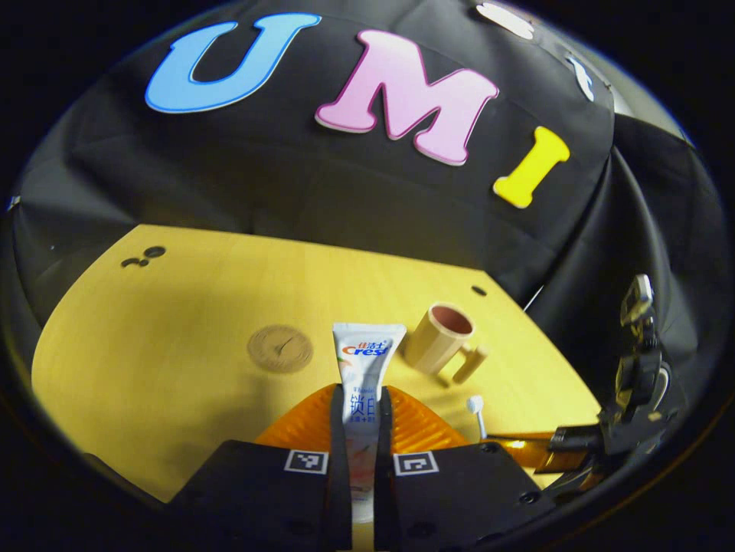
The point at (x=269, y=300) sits 390mm from the camera.
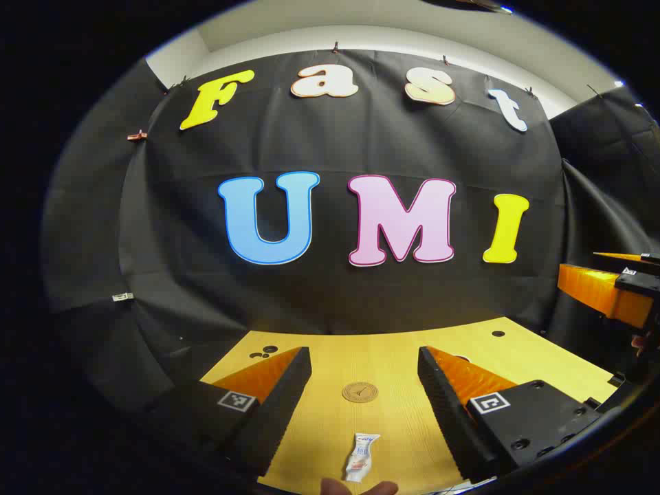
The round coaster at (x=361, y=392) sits 444mm from the camera.
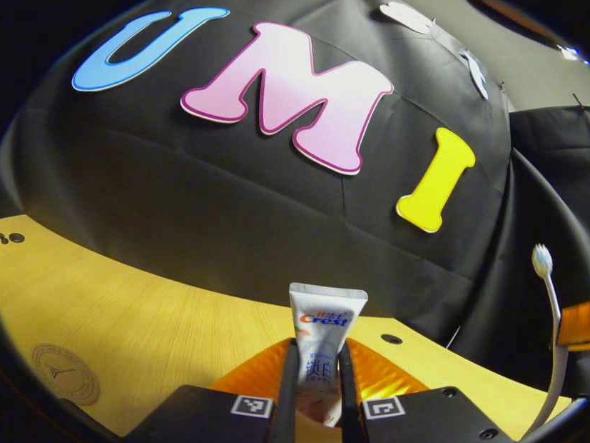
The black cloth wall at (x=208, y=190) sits 364mm from the camera.
